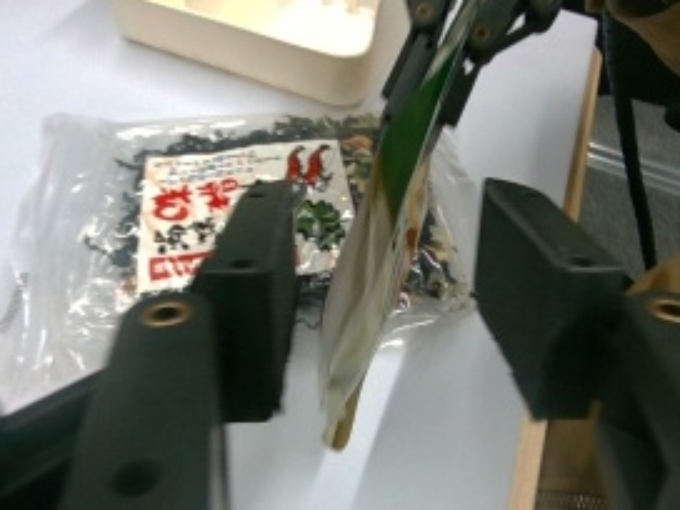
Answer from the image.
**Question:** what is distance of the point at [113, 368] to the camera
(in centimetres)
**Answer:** Around 6.8cm

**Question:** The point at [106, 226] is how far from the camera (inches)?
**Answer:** Around 12.2in

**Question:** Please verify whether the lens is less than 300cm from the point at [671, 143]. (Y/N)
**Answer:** Y

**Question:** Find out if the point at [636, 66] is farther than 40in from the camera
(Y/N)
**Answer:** N

